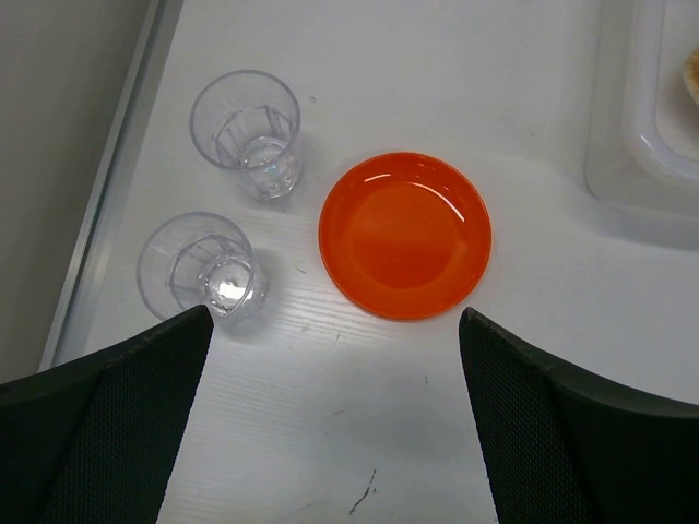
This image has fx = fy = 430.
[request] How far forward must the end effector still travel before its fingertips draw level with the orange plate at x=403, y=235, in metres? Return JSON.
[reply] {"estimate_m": 0.185}
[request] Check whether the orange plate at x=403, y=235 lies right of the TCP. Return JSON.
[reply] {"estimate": true}
